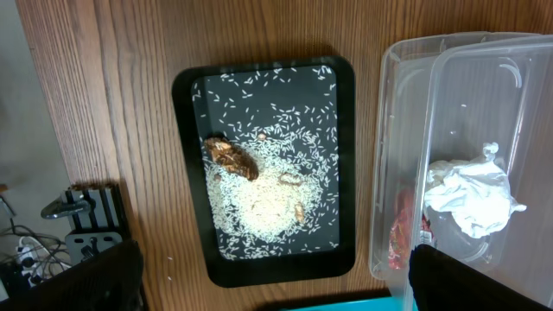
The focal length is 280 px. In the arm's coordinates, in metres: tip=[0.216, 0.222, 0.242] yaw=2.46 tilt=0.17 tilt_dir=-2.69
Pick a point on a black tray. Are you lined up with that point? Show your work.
Black tray: pixel (295, 267)
Going straight down, the gripper lands at: (261, 122)
Offset right in the picture: about 0.045 m
Offset up in the picture: about -0.203 m
Picture right, in the arm's axes = (cos(yaw), sin(yaw)) = (cos(2.46), sin(2.46)) = (-0.777, 0.630)
Picture up, in the arm's axes = (-sin(yaw), cos(yaw)) = (-0.630, -0.777)
Move = offset right * picture right + offset up * picture up = 0.045 * (-0.777, 0.630) + (-0.203) * (-0.630, -0.777) = (0.093, 0.186) m
Target = tip + move = (0.216, 0.222) + (0.093, 0.186) = (0.309, 0.408) m
Distance to move = sqrt(0.093^2 + 0.186^2) = 0.208 m
Lined up (within 0.02 m)? 0.208 >= 0.02, so no
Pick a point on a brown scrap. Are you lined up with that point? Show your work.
Brown scrap: pixel (229, 155)
Going straight down, the gripper lands at: (261, 122)
Offset right in the picture: about -0.038 m
Offset up in the picture: about -0.037 m
Picture right, in the arm's axes = (cos(yaw), sin(yaw)) = (cos(2.46), sin(2.46)) = (-0.777, 0.630)
Picture up, in the arm's axes = (-sin(yaw), cos(yaw)) = (-0.630, -0.777)
Move = offset right * picture right + offset up * picture up = -0.038 * (-0.777, 0.630) + (-0.037) * (-0.630, -0.777) = (0.053, 0.005) m
Target = tip + move = (0.216, 0.222) + (0.053, 0.005) = (0.269, 0.227) m
Distance to move = sqrt(0.053^2 + 0.005^2) = 0.053 m
Lined up (within 0.02 m)? 0.053 >= 0.02, so no
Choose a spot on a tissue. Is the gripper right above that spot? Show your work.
Tissue: pixel (467, 185)
Going straight down, the gripper lands at: (261, 122)
Offset right in the picture: about 0.228 m
Offset up in the picture: about -0.060 m
Picture right, in the arm's axes = (cos(yaw), sin(yaw)) = (cos(2.46), sin(2.46)) = (-0.777, 0.630)
Picture up, in the arm's axes = (-sin(yaw), cos(yaw)) = (-0.630, -0.777)
Move = offset right * picture right + offset up * picture up = 0.228 * (-0.777, 0.630) + (-0.060) * (-0.630, -0.777) = (-0.139, 0.190) m
Target = tip + move = (0.216, 0.222) + (-0.139, 0.190) = (0.077, 0.412) m
Distance to move = sqrt((-0.139)^2 + 0.190^2) = 0.235 m
Lined up (within 0.02 m)? 0.235 >= 0.02, so no
